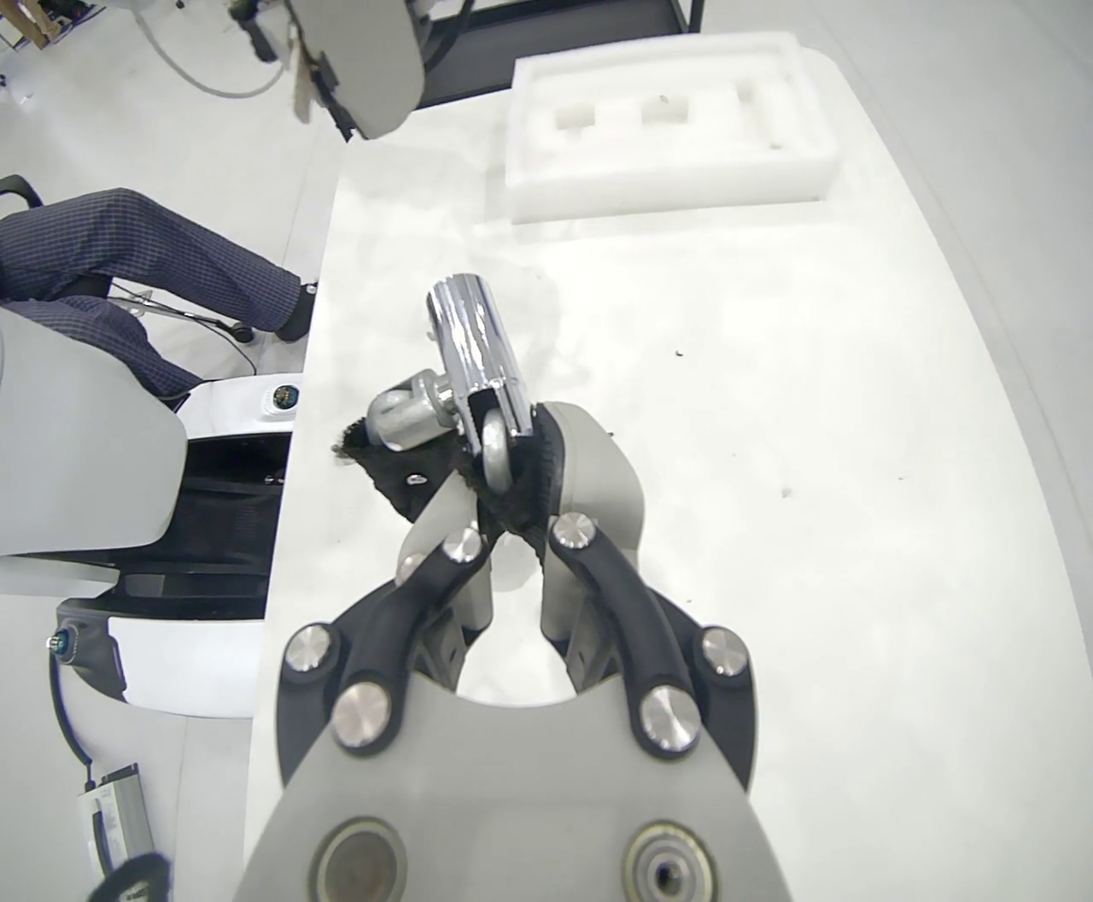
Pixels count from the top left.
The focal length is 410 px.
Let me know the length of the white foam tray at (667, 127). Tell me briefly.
Maybe 297 mm.
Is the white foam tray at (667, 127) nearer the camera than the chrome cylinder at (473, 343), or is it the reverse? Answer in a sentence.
The chrome cylinder sits closer.
